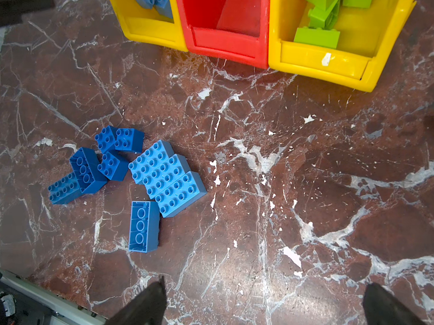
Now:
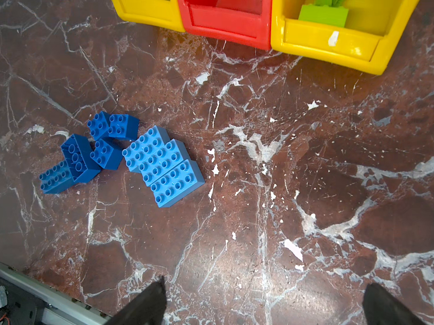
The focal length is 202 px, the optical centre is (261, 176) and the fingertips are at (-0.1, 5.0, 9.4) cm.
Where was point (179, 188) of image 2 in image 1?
[183, 198]
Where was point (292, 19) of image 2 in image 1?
[288, 41]
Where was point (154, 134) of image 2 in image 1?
[159, 148]
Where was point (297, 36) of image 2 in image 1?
[292, 57]
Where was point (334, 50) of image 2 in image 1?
[327, 69]
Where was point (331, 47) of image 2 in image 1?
[324, 66]
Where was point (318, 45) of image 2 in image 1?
[312, 65]
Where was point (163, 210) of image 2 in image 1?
[168, 220]
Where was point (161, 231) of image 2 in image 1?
[166, 240]
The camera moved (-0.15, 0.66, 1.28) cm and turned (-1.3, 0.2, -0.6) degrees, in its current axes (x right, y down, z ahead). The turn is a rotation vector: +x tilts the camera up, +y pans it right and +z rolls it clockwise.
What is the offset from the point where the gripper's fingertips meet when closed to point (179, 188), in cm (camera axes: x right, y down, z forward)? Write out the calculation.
In image 1: (183, 198)
Lens distortion: small
With the camera's turn undone = (183, 198) rotated by (1.3, -0.2, 0.6) degrees = (182, 193)
Disparity in y = 193 − 188 = 5 px, too small to triangulate
Depth ≈ 24.9 cm
Right of the camera ≈ -10.1 cm
Down from the camera ≈ 1.3 cm
From the fingertips = (right, down, depth) − fingertips = (-10.1, 1.3, 24.9) − (-0.1, 5.0, 9.4) = (-10.0, -3.7, 15.5) cm
Would closing now pinch that exact spot? no
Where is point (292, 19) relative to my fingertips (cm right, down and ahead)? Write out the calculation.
In image 1: (288, 41)
Lens distortion: small
With the camera's turn undone = (288, 41) rotated by (1.3, -0.2, 0.6) degrees = (289, 35)
Disparity in y = 35 − 19 = 16 px
Pixels from centre = 35 − 176 = -141 px
Depth = (focal length × move down − pixels from centre × move ahead) / disparity = (202 × 0.66 − (-141) × 1.28) / 16 = (133.32 − (-180.48)) / 16 = 313.8 / 16 = 19.6 cm
Right of the camera ≈ 3.0 cm
Down from the camera ≈ -14.4 cm
From the fingertips = (right, down, depth) − fingertips = (3.0, -14.4, 19.6) − (-0.1, 5.0, 9.4) = (3.1, -19.4, 10.2) cm
Would closing now pinch that exact spot? no
